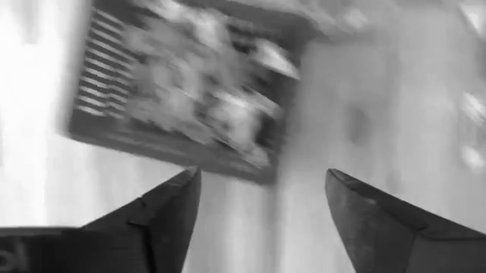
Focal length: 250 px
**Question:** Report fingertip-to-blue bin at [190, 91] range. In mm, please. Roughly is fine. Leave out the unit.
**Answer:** 107

